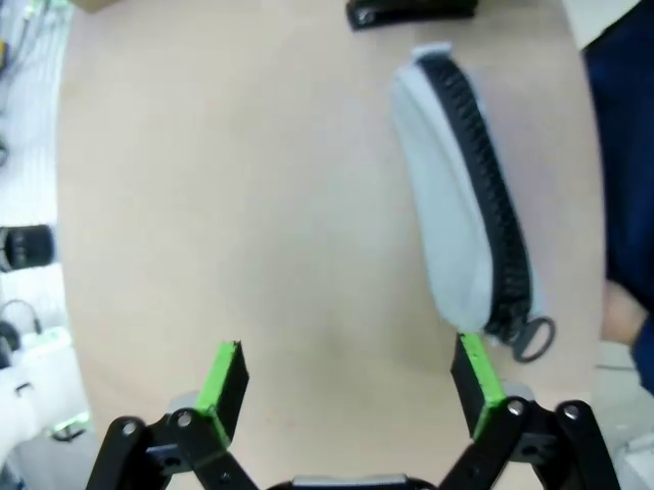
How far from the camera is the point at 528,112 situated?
28.6 cm

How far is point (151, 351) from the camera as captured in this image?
1.196 feet

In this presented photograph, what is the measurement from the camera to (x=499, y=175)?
207 millimetres

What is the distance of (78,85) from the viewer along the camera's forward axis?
35.1 cm

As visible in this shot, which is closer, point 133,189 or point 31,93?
point 133,189

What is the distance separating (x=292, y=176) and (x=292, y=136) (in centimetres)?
3.6

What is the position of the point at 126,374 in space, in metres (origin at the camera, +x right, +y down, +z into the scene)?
(-0.234, 0.141, 0.374)

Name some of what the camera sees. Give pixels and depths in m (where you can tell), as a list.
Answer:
- black stapler (409,13)
- grey-blue zip pouch (460,195): 0.229 m
- table (236,204): 0.333 m

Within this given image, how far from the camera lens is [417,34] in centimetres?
29.4

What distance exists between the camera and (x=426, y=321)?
317 millimetres

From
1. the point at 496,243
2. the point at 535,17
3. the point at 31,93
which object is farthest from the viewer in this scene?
the point at 31,93

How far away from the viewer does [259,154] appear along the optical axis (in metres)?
0.326

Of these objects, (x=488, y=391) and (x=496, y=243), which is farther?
(x=496, y=243)

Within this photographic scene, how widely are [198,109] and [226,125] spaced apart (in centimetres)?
3.6

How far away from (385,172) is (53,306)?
615 mm

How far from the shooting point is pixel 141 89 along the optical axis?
0.338 metres

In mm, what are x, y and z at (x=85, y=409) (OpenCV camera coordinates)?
(-435, 283, 528)

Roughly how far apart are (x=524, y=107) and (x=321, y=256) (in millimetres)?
231
